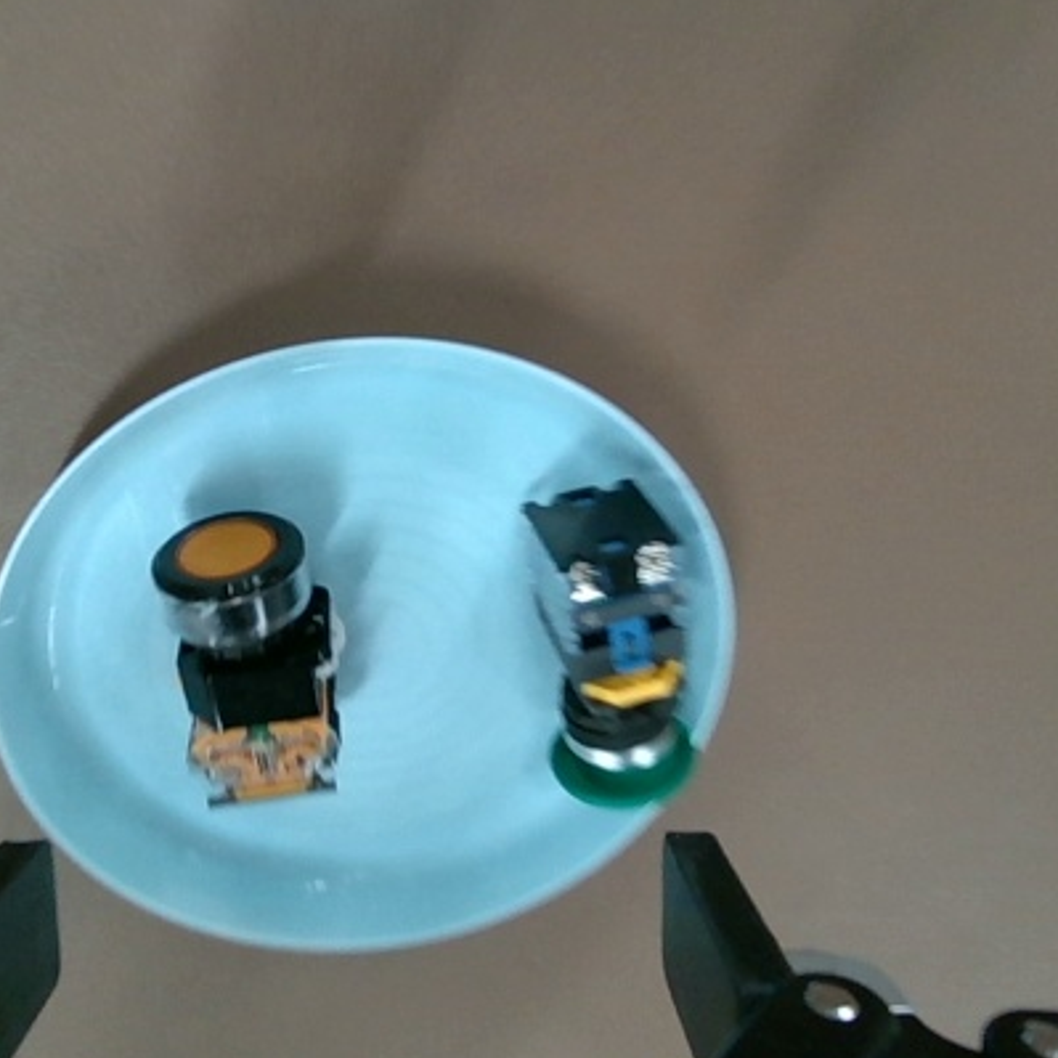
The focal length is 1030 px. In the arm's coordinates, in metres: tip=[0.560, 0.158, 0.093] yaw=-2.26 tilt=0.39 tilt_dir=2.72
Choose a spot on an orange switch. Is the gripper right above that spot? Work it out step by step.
Orange switch: at (250, 656)
Where the gripper would land: (341, 527)
Gap right in the image ≈ -0.023 m
Gap up in the image ≈ -0.013 m
Image right, in the arm's axes = (cos(yaw), sin(yaw)) = (cos(-2.26), sin(-2.26)) = (-0.636, -0.772)
Image up, in the arm's axes = (-sin(yaw), cos(yaw)) = (0.772, -0.636)
Move = gap right × image right + gap up × image up = -0.023 × (-0.636, -0.772) + (-0.013) × (0.772, -0.636) = (0.005, 0.026) m
Target = tip + move = (0.560, 0.158) + (0.005, 0.026) = (0.565, 0.184) m
Length of the move = √(0.005² + 0.026²) = 0.026 m
Lined up (within 0.02 m)? 0.026 ≥ 0.02, so no
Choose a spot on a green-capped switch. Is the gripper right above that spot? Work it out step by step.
Green-capped switch: at (616, 637)
Where the gripper would land: (341, 527)
Gap right in the image ≈ 0.061 m
Gap up in the image ≈ -0.013 m
Image right, in the arm's axes = (cos(yaw), sin(yaw)) = (cos(-2.26), sin(-2.26)) = (-0.636, -0.772)
Image up, in the arm's axes = (-sin(yaw), cos(yaw)) = (0.772, -0.636)
Move = gap right × image right + gap up × image up = 0.061 × (-0.636, -0.772) + (-0.013) × (0.772, -0.636) = (-0.049, -0.039) m
Target = tip + move = (0.560, 0.158) + (-0.049, -0.039) = (0.511, 0.119) m
Length of the move = √((-0.049)² + (-0.039)²) = 0.063 m
Lined up (within 0.02 m)? 0.063 ≥ 0.02, so no
